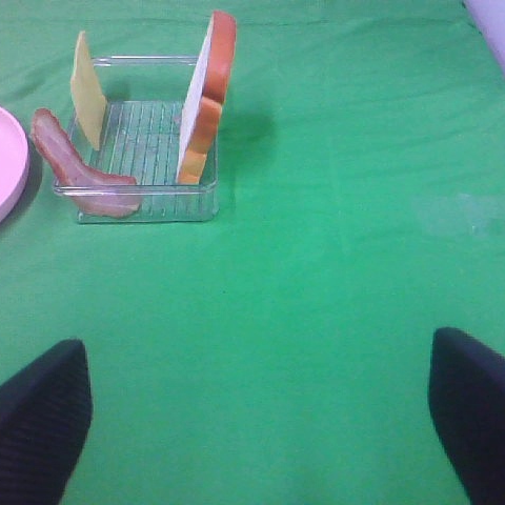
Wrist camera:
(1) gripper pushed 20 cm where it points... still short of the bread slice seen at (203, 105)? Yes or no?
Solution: yes
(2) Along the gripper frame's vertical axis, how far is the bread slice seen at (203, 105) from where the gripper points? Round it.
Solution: up: 2 cm
